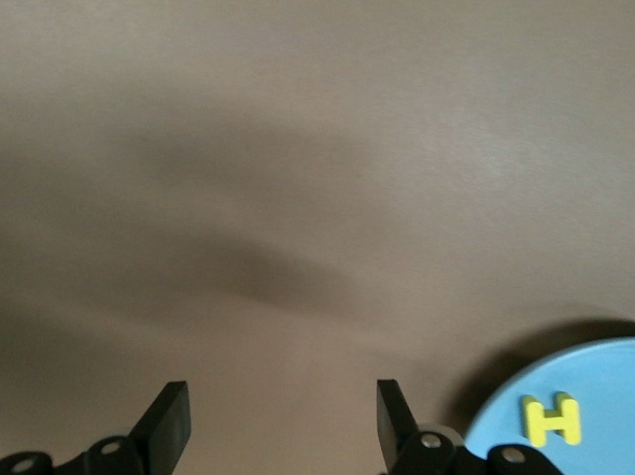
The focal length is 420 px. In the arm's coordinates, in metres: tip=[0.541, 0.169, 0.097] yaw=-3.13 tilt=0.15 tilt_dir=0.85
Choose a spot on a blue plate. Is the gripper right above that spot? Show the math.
Blue plate: at (609, 375)
Where the gripper would land: (307, 301)
Gap right in the image ~ 0.185 m
Gap up in the image ~ -0.043 m
Image right, in the arm's axes = (cos(yaw), sin(yaw)) = (cos(-3.13), sin(-3.13)) = (-1.000, -0.012)
Image up, in the arm's axes = (-sin(yaw), cos(yaw)) = (0.012, -1.000)
Move = gap right * image right + gap up * image up = 0.185 * (-1.000, -0.012) + (-0.043) * (0.012, -1.000) = (-0.186, 0.041) m
Target = tip + move = (0.541, 0.169) + (-0.186, 0.041) = (0.355, 0.210) m
Length of the move = sqrt((-0.186)**2 + 0.041**2) = 0.190 m
Lined up (within 0.02 m)? 0.190 >= 0.02, so no
